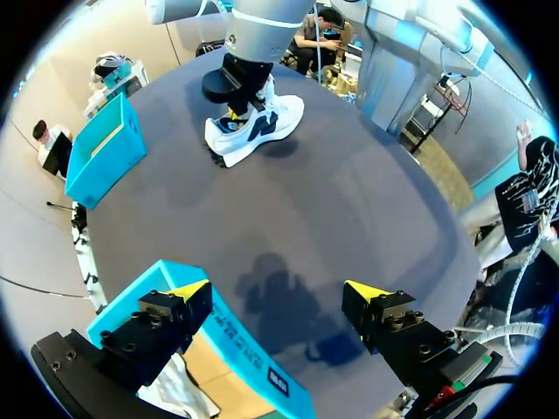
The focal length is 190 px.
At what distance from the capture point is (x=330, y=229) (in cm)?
37.4

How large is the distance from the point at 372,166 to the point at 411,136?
5.611 ft

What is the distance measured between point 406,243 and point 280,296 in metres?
0.314

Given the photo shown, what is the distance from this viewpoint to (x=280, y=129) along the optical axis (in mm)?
430

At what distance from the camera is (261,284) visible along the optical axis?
0.337 metres

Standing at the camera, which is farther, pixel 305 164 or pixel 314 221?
pixel 305 164

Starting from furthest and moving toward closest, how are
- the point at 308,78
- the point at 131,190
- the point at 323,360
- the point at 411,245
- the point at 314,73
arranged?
1. the point at 314,73
2. the point at 308,78
3. the point at 131,190
4. the point at 411,245
5. the point at 323,360

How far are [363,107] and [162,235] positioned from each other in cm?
98.5

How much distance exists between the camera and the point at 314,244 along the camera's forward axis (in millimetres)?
363

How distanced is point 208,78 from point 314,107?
1.215 feet

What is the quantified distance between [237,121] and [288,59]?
6.713 ft

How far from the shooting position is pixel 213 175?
42.0 centimetres

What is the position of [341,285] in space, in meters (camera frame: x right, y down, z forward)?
(0.126, 0.144, 0.334)

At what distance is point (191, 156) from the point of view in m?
0.442

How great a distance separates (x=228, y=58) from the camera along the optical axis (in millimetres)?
216

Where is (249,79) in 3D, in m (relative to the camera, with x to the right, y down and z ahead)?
(-0.047, -0.219, 0.241)

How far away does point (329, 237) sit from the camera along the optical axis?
14.48 inches

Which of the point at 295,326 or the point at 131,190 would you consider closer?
the point at 295,326

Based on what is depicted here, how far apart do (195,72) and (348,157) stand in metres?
0.828

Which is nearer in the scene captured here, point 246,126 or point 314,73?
point 246,126

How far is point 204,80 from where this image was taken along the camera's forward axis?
0.233m

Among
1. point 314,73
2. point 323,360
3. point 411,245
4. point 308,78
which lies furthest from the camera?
point 314,73

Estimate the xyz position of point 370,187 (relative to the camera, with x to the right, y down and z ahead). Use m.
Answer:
(0.226, -0.065, 0.408)
